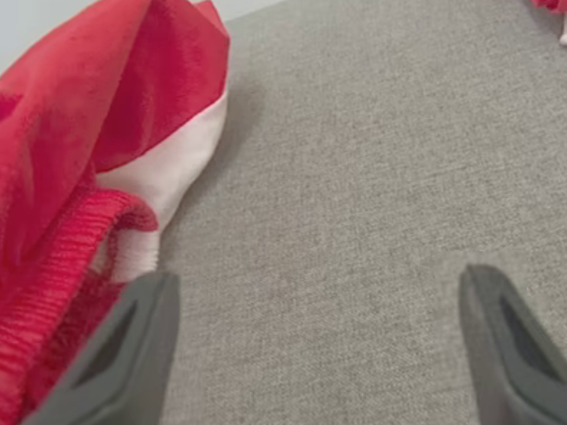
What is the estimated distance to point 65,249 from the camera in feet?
0.69

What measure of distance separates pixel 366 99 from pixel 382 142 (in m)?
0.03

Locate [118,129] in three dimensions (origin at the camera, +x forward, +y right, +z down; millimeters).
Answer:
(247, -55, -28)

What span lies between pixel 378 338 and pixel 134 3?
13.5 centimetres

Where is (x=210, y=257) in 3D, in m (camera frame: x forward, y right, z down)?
(0.234, -0.024, 0.015)

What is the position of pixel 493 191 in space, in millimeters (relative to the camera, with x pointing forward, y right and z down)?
(209, 63, -7)

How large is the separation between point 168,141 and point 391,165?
3.15 inches

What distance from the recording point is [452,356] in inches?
6.76

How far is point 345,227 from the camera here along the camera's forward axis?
222 mm

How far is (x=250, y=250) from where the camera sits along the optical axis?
0.23 meters

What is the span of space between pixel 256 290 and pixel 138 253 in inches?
1.88

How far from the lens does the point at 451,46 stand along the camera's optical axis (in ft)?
0.94

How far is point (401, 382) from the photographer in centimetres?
17.2

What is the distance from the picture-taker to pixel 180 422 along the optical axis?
18.8 centimetres

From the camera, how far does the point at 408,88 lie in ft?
0.90

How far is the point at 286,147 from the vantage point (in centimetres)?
27.0
